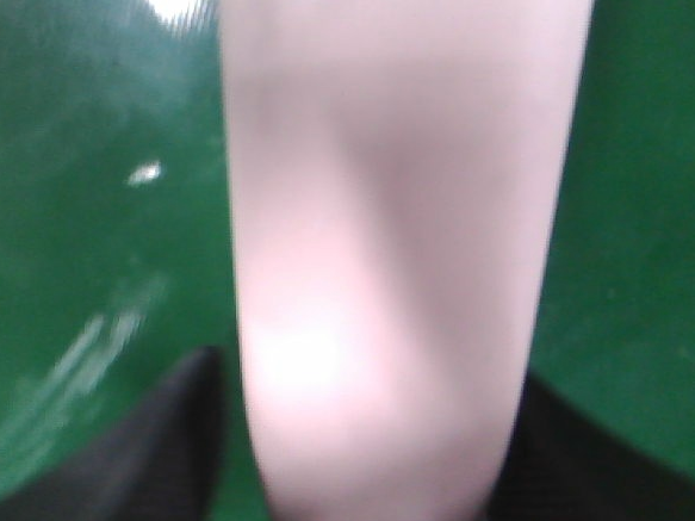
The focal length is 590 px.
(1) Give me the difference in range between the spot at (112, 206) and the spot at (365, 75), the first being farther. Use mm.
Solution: 61
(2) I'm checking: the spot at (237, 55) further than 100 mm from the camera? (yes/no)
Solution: no
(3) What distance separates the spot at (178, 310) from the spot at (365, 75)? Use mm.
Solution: 92
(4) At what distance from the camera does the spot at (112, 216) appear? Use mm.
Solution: 136
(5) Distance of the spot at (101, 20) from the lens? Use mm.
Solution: 118
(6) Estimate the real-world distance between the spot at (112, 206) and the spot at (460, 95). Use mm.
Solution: 91
